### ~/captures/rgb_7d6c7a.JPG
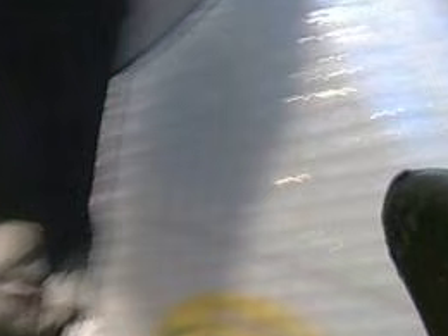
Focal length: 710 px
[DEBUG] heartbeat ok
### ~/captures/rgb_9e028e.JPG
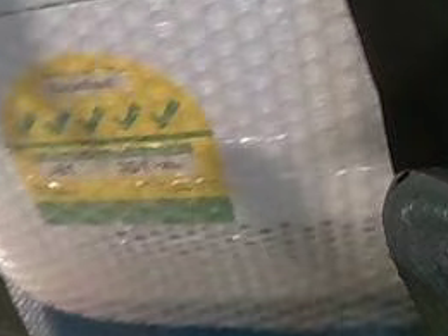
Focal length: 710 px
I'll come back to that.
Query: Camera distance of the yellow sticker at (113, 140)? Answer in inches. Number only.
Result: 10.0
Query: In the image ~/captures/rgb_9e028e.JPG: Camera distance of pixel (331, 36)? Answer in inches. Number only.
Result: 8.3
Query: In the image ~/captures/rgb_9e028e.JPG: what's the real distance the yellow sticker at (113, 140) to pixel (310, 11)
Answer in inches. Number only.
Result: 3.5
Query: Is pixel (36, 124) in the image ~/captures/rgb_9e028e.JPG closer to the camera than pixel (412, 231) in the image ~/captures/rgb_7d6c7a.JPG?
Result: No
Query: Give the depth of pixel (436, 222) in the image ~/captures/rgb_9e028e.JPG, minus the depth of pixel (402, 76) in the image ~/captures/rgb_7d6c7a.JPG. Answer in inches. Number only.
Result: -4.3
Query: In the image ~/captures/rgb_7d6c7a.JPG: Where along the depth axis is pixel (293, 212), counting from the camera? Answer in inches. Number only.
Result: 8.3
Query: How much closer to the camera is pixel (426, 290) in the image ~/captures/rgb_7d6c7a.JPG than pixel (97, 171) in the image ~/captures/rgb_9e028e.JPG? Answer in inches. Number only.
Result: 6.6
